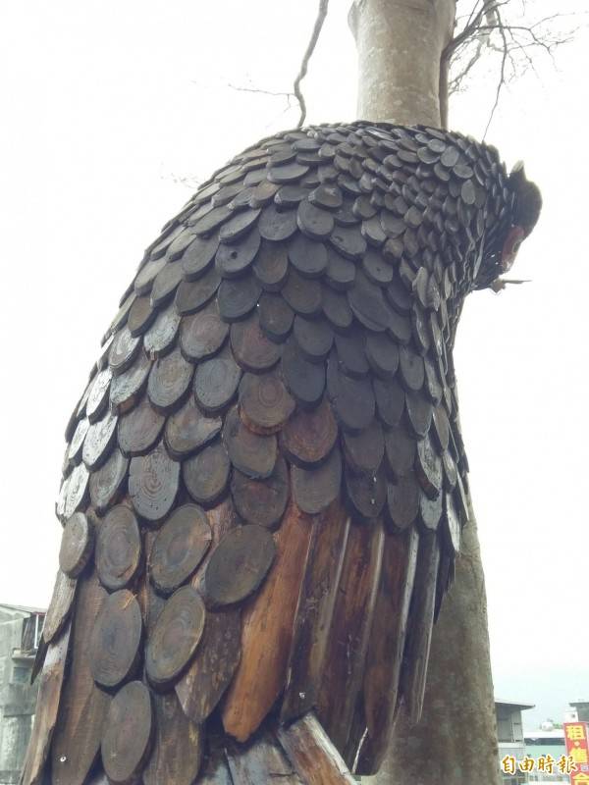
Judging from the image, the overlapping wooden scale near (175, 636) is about 13 cm long.
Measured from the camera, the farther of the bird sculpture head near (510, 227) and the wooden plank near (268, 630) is the bird sculpture head.
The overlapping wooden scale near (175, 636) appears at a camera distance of 143 cm.
